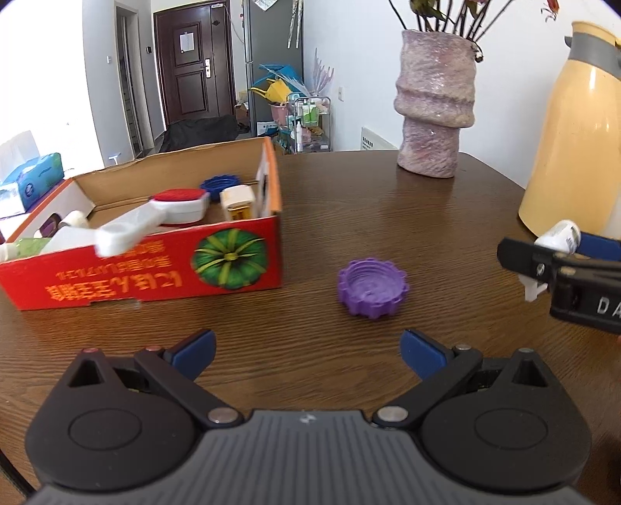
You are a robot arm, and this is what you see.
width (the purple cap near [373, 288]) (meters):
0.05
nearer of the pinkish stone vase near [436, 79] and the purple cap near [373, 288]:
purple cap
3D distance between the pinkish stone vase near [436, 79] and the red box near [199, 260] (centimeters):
39
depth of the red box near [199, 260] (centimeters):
21
